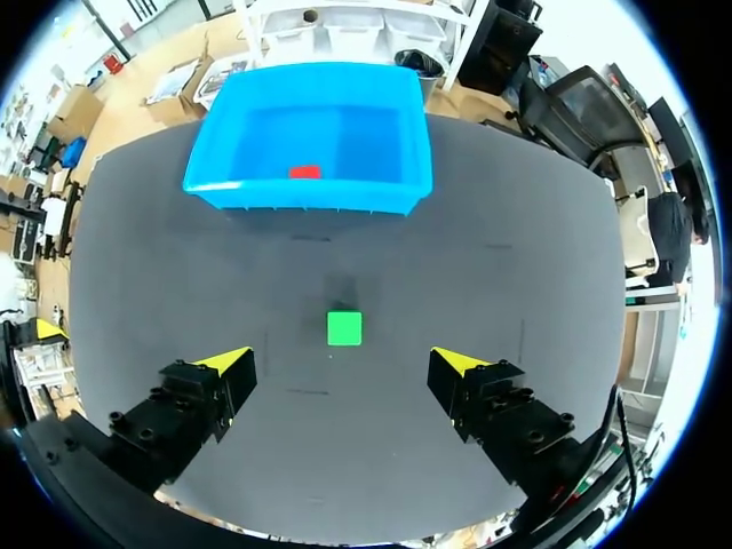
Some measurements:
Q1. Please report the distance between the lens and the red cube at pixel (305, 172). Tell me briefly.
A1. The red cube at pixel (305, 172) has a depth from the camera of 0.216 meters.

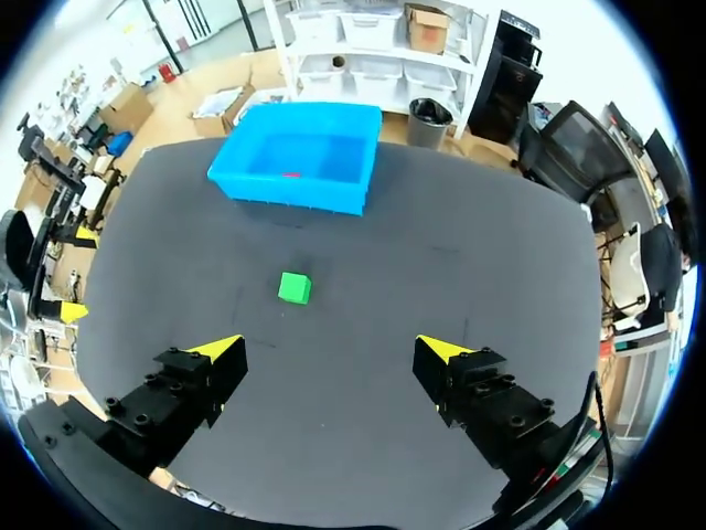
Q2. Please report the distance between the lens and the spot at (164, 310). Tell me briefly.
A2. The spot at (164, 310) has a depth from the camera of 0.287 meters.

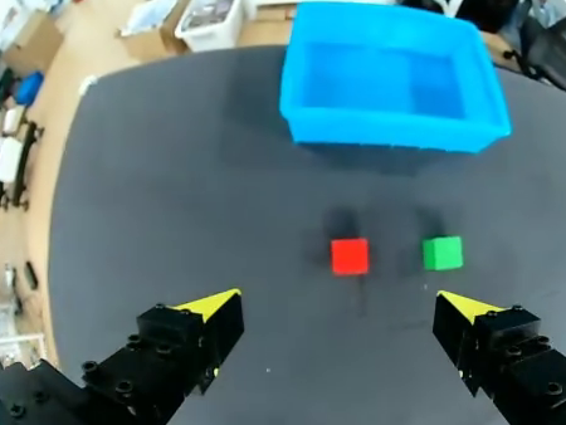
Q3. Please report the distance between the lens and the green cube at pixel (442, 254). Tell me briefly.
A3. The green cube at pixel (442, 254) has a depth from the camera of 0.213 meters.

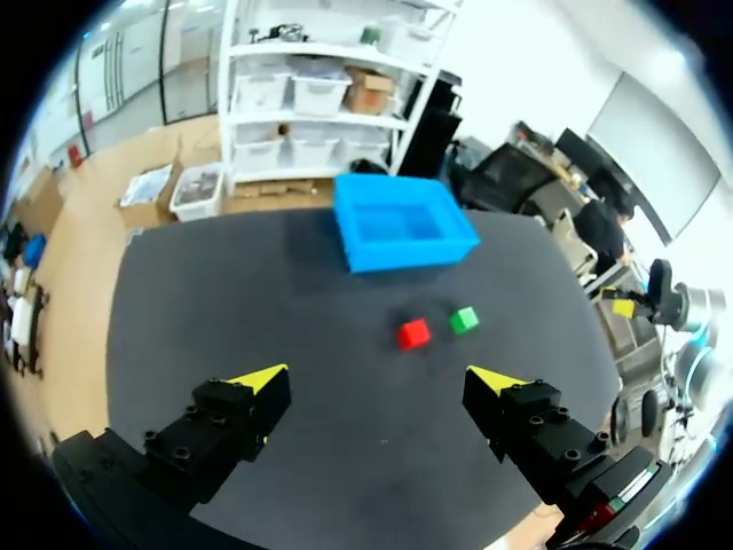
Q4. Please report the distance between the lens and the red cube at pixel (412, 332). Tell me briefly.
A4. The red cube at pixel (412, 332) has a depth from the camera of 0.314 meters.

